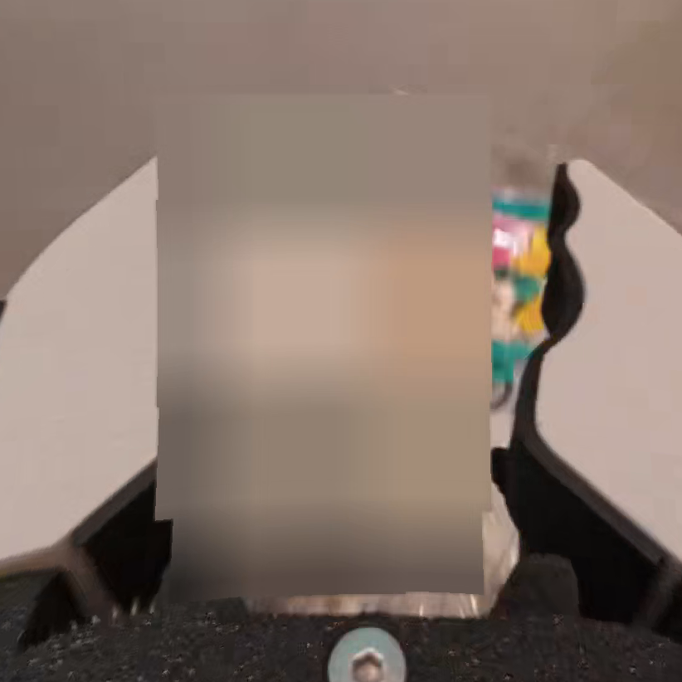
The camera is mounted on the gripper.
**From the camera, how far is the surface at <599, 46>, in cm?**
24.4 cm.

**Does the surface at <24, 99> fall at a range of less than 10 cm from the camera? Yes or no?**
No.

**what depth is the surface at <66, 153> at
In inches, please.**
12.0 in.

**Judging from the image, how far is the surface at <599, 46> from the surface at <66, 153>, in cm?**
23.9 cm.

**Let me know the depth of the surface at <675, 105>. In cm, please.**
24.0 cm.

